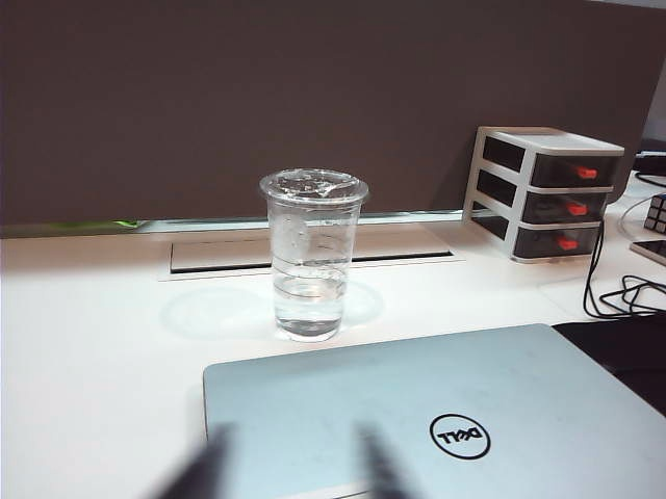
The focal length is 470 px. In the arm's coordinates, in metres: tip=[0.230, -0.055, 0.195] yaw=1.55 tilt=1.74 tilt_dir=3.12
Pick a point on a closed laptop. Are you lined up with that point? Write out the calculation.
Closed laptop: pixel (447, 417)
Where the gripper would land if lowered vertically: below the picture
Gap right in the picture ≈ 0.089 m
Gap up in the picture ≈ 0.199 m
Picture right, in the arm's axes = (cos(yaw), sin(yaw)) = (cos(1.55), sin(1.55)) = (0.021, 1.000)
Picture up, in the arm's axes = (-sin(yaw), cos(yaw)) = (-1.000, 0.021)
Move = gap right · picture right + gap up · picture up = 0.089 · (0.021, 1.000) + 0.199 · (-1.000, 0.021) = (-0.197, 0.093) m
New position = tip + move = (0.230, -0.055) + (-0.197, 0.093) = (0.033, 0.038) m
Length of the move = √((-0.197)² + 0.093²) = 0.218 m
Lined up (within 0.02 m)? 0.218 ≥ 0.02, so no
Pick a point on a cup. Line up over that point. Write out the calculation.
Cup: pixel (313, 255)
Where the gripper would land if lowered vertically: below the picture
Gap right in the picture ≈ -0.013 m
Gap up in the picture ≈ 0.300 m
Picture right, in the arm's axes = (cos(yaw), sin(yaw)) = (cos(1.55), sin(1.55)) = (0.021, 1.000)
Picture up, in the arm's axes = (-sin(yaw), cos(yaw)) = (-1.000, 0.021)
Move = gap right · picture right + gap up · picture up = -0.013 · (0.021, 1.000) + 0.300 · (-1.000, 0.021) = (-0.300, -0.007) m
New position = tip + move = (0.230, -0.055) + (-0.300, -0.007) = (-0.070, -0.062) m
Length of the move = √((-0.300)² + (-0.007)²) = 0.300 m
Already lined up (within 0.02 m)? 0.300 ≥ 0.02, so no
